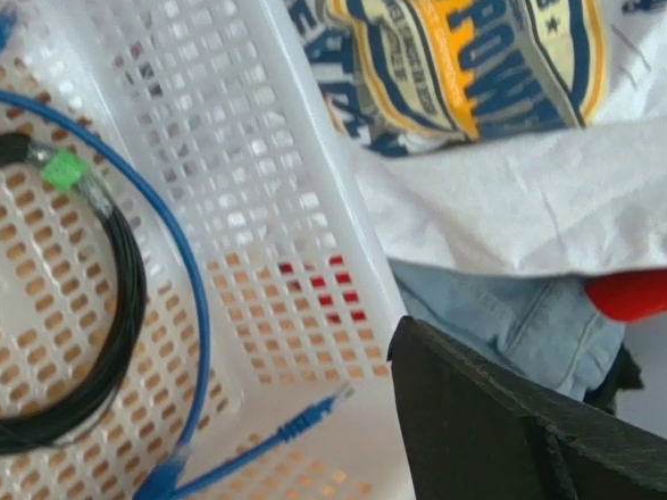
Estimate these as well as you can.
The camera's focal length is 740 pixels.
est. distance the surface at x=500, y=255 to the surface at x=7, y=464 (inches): 11.9
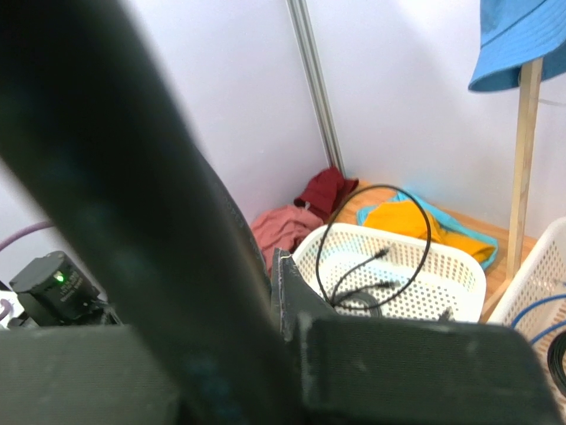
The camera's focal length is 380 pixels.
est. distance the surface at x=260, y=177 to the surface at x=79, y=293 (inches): 27.2
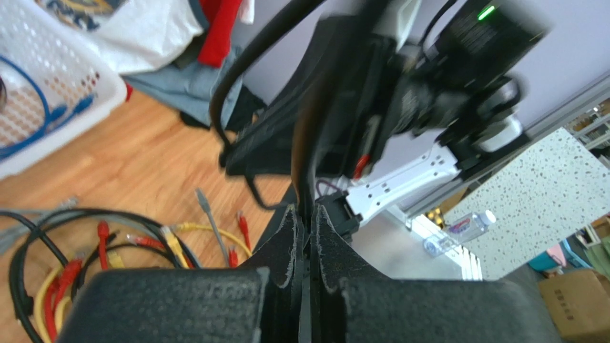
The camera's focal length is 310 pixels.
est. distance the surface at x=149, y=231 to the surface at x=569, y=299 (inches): 129.6
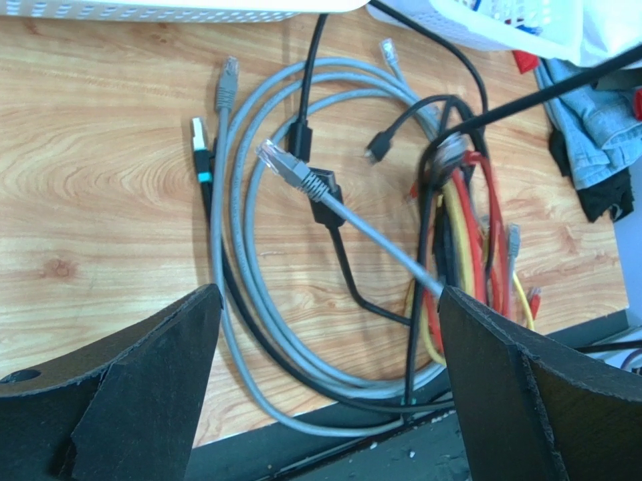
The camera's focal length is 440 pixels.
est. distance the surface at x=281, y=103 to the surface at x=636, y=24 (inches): 19.1
